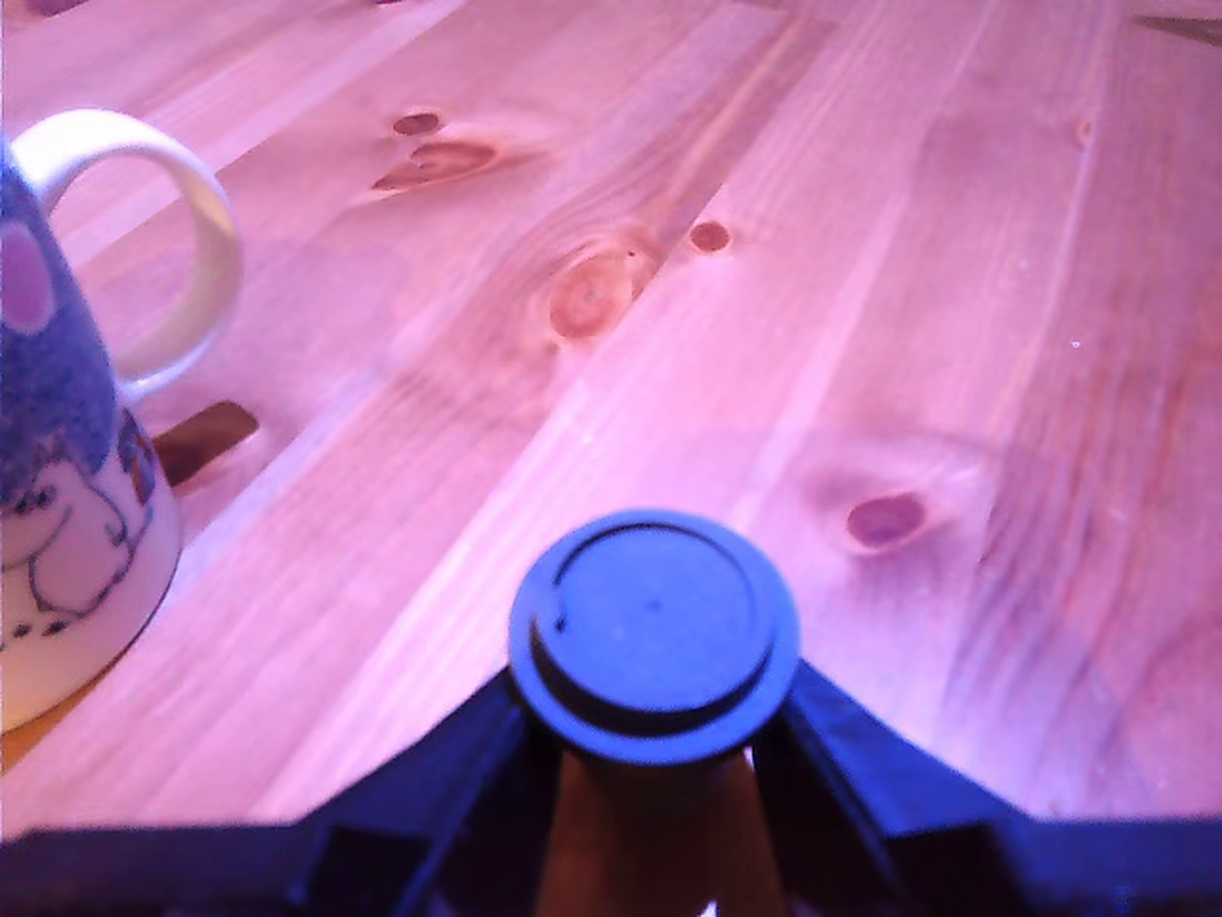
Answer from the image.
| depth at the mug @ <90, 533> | 13.7 cm |
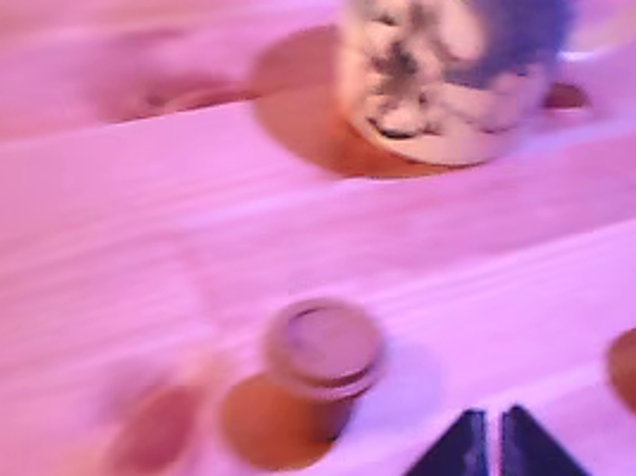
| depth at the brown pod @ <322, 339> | 26.6 cm |
